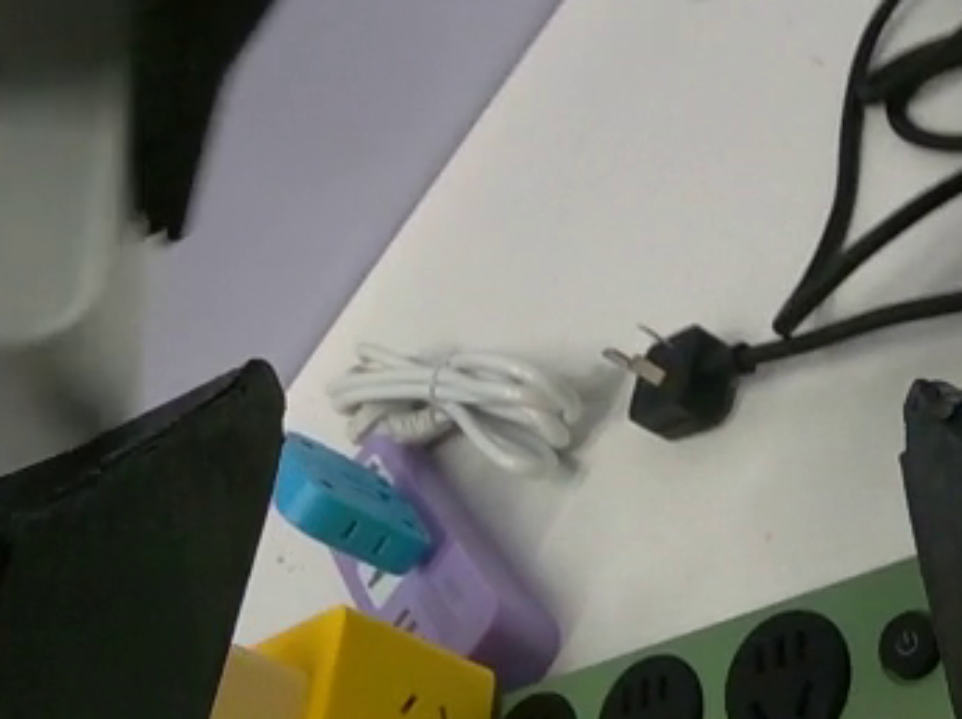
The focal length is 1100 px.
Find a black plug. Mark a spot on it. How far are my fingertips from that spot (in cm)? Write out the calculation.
Where the fingertips would meet: pixel (588, 402), depth ≈ 14.9 cm
Black plug: pixel (687, 374), depth ≈ 37.6 cm
Ahead = object depth - fingertip depth = 37.6 - 14.9 = 22.7 cm
Right of the fingertips ≈ 2.5 cm
Down from the fingertips ≈ 1.8 cm
Distance = √(ahead² + right² + down²) = √(22.7² + 2.5² + 1.8²) = 22.9 cm
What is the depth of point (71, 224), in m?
0.099
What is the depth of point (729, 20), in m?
0.549
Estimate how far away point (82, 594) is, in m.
0.097
